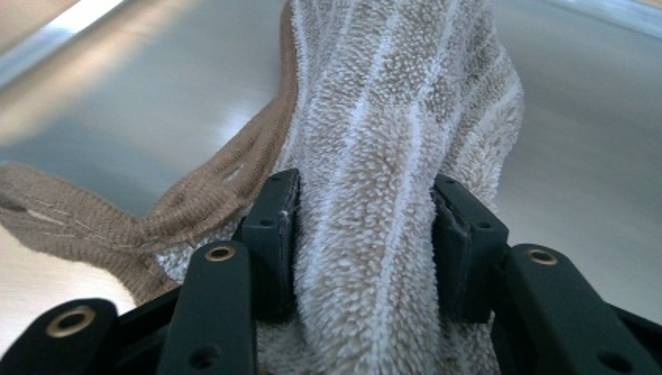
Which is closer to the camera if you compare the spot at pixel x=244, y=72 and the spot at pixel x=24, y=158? spot at pixel x=24, y=158
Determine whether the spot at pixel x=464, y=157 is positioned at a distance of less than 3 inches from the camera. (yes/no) No
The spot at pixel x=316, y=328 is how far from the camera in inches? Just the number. 2.8
